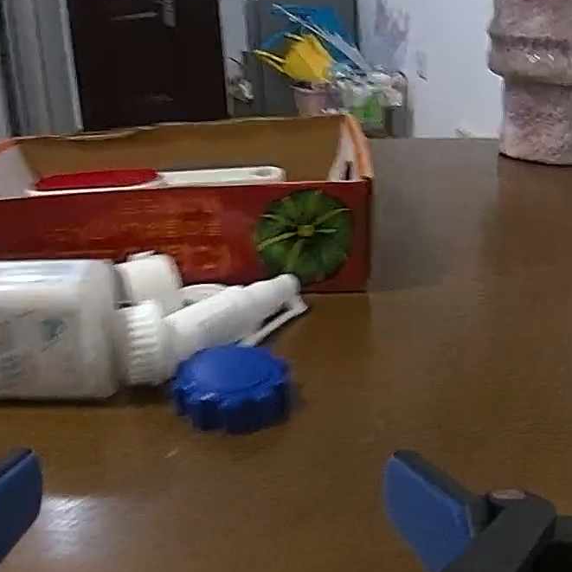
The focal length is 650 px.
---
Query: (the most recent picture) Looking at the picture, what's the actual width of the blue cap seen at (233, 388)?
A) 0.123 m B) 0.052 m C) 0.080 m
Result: B)
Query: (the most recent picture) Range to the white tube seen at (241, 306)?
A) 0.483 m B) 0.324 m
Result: B)
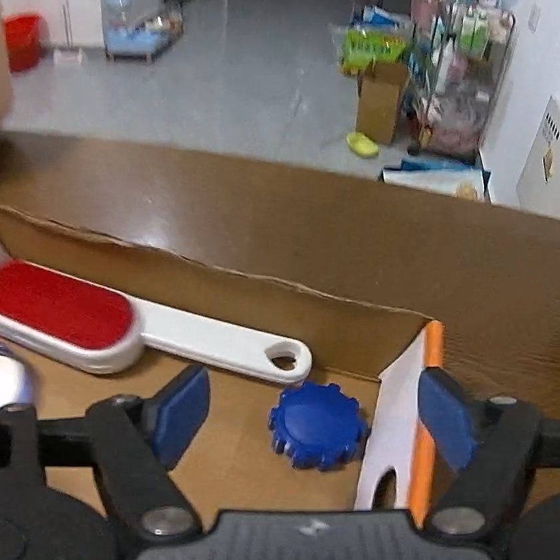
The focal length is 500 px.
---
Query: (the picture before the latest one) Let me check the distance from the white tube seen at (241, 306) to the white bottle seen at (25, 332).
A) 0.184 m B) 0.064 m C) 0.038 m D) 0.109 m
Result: D)
